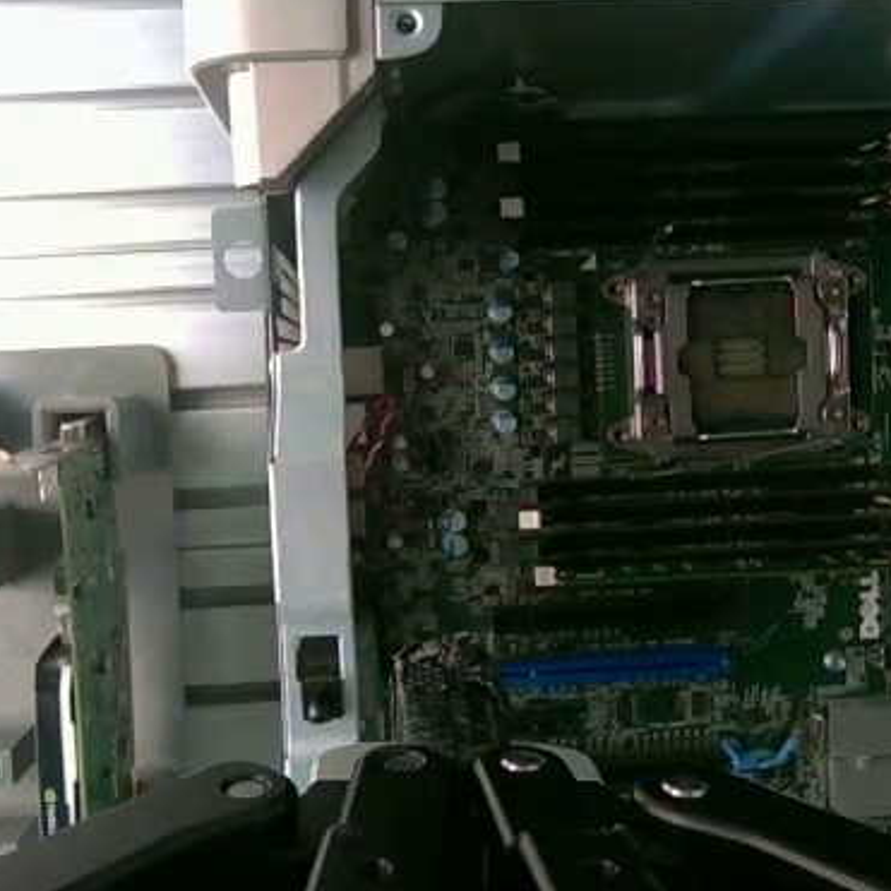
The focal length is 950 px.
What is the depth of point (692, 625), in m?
0.36
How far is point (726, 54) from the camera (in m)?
0.29
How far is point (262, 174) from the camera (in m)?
0.21
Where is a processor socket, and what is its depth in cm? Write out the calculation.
Position in the image: (743, 351)
Edges: (632, 360), (848, 353)
Size in the image = √((848 - 632)² + (360 - 353)²) = 216 px
Actual size ≈ 8.4 cm
Distance from the camera = focal length × actual size / size in the image = 950 × 8.4 / 216 = 36.9 cm
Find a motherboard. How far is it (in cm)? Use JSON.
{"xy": [721, 431], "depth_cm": 35.9}
